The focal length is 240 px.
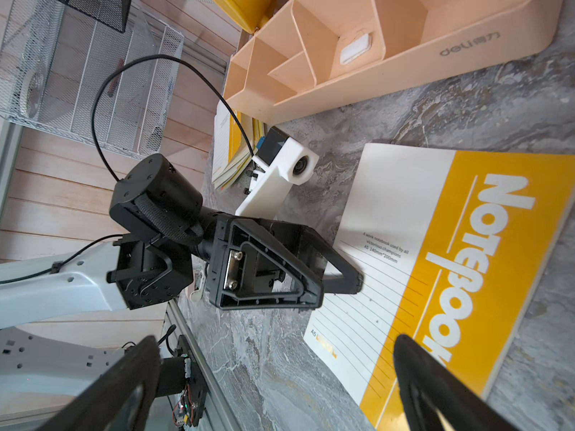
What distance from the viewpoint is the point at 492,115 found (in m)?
0.171

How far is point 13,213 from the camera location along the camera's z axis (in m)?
0.553

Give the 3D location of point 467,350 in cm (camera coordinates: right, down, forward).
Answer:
(11.4, 8.0, 15.9)

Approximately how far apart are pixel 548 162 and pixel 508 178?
18mm

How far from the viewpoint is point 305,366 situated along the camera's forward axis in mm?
264

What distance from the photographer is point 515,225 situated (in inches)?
5.96

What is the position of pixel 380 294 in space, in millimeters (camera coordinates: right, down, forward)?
(79, 63, 211)

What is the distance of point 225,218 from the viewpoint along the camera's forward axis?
0.203 metres

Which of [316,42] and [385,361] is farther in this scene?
[316,42]

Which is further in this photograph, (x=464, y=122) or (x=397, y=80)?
(x=397, y=80)

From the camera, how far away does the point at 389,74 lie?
20.9 cm

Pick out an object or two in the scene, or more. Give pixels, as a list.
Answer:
- yellow band (470, 268)

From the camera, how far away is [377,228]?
0.225 meters

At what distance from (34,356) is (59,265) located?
6.87 inches

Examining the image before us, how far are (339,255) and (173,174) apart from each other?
0.171 metres

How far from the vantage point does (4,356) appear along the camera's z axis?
0.292 meters

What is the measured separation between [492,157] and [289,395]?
0.286 m
